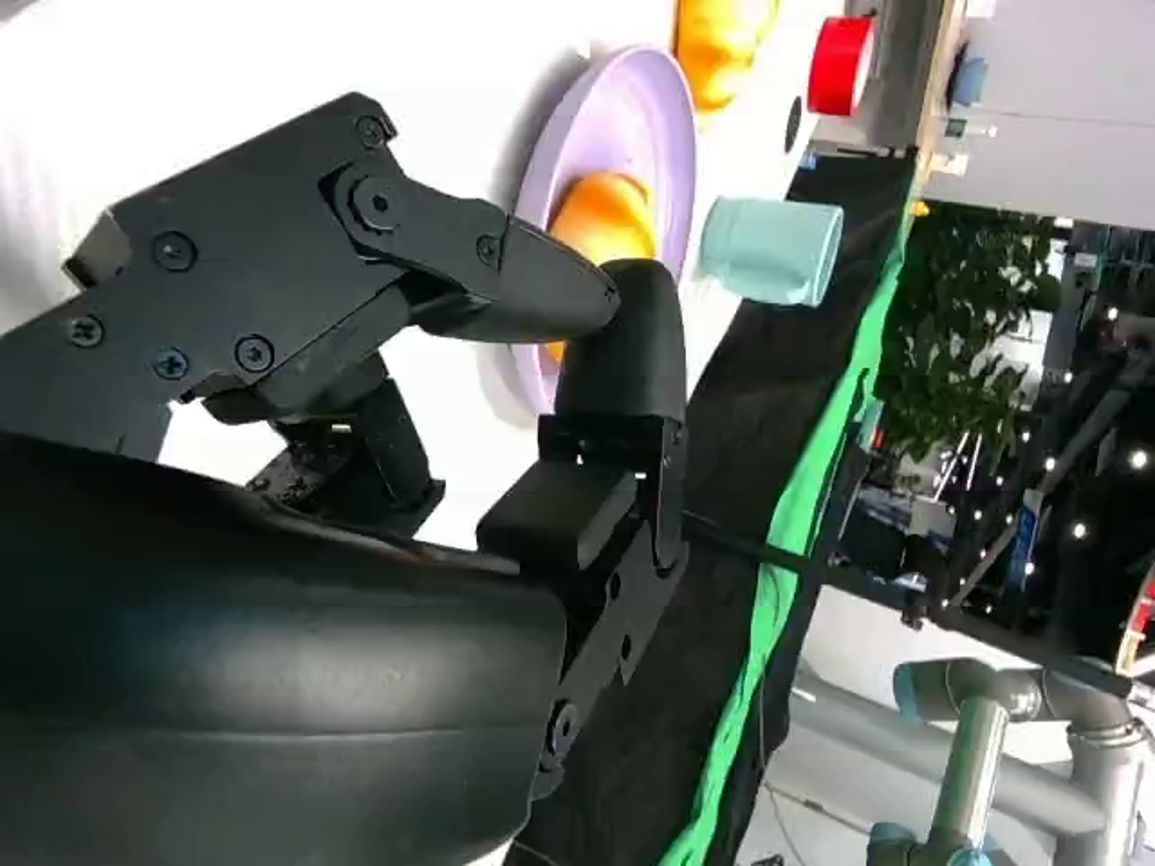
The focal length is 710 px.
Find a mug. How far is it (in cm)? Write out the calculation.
Pixel: (773, 249)
Endpoints: (765, 304), (775, 201)
Span in pixels = √((775 - 765)² + (304 - 201)²) = 103 px
Real span ≈ 8.2 cm
Depth = focal length · real span / span in pixels = 710 · 8.2 / 103 = 56.5 cm
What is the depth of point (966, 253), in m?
3.721
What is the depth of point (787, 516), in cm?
94.7
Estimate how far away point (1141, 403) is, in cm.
448.7
